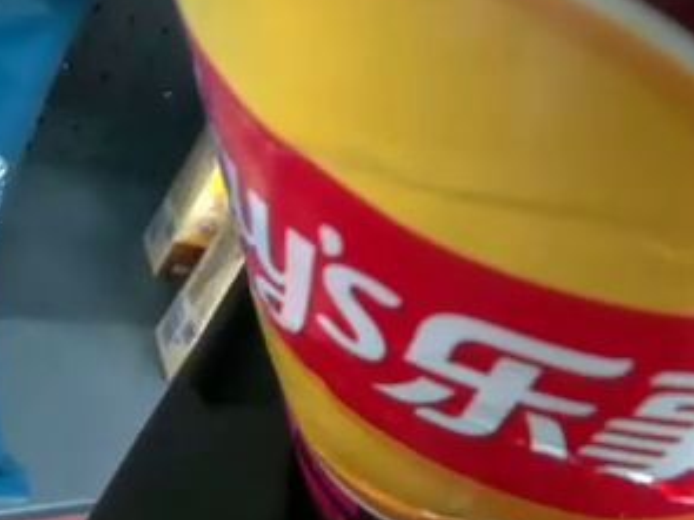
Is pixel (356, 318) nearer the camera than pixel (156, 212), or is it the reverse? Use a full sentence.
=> In this photo, of pixel (356, 318) and pixel (156, 212), the one closer to the camera is pixel (356, 318).
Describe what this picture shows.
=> A close-up of a yellow Lay's container with a red band and white lettering, with small boxes behind it on a grey surface and something blue at the left edge.
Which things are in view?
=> A yellow and red Lay's container, two small boxes, a blue item at the left edge, and a grey and black surface are in view.
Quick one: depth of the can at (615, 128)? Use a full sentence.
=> In camera coordinates, the can at (615, 128) has a depth of 3.9 cm.
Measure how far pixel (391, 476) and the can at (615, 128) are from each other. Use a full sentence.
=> The 3D distance between pixel (391, 476) and the can at (615, 128) comes to 3.8 cm.
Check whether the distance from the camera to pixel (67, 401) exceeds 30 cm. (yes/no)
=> yes
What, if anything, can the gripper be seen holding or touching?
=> Can't tell; no gripper is clearly visible
